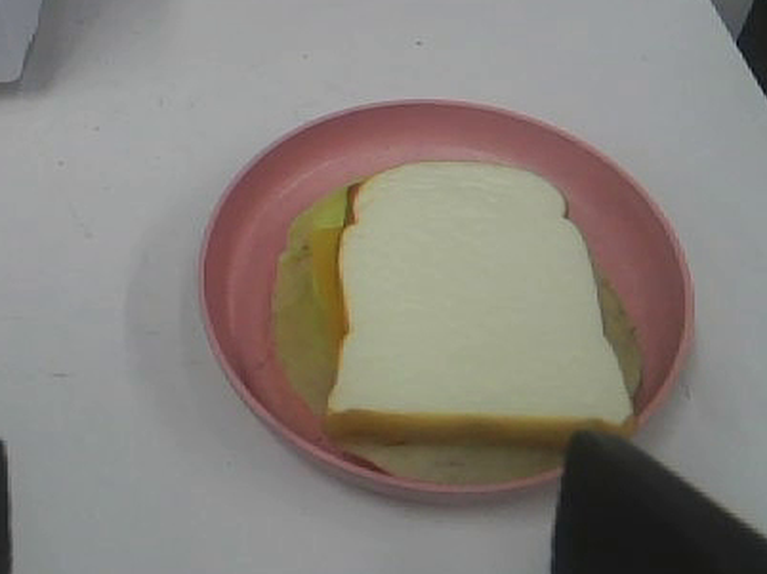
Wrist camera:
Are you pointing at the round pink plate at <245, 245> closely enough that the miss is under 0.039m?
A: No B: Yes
A
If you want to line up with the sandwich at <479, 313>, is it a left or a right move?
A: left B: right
B
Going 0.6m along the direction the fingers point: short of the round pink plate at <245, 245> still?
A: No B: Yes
A
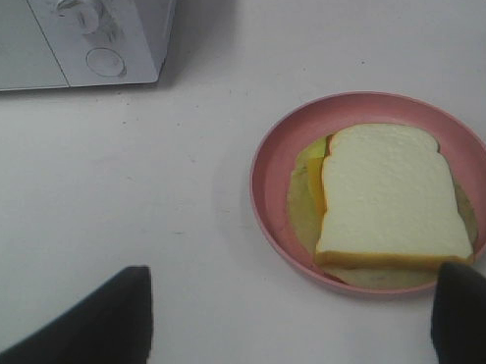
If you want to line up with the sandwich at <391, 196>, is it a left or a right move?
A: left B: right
B
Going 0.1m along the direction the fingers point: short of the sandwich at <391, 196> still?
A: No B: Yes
B
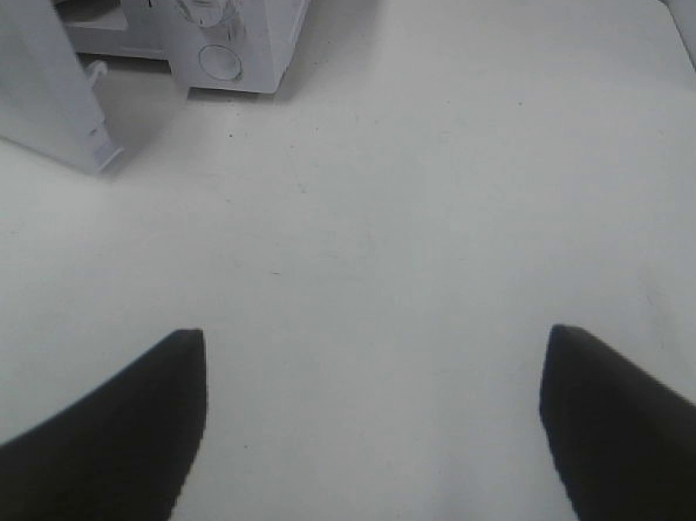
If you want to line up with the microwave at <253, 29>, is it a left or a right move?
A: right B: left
B
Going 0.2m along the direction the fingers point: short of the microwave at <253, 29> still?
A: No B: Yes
B
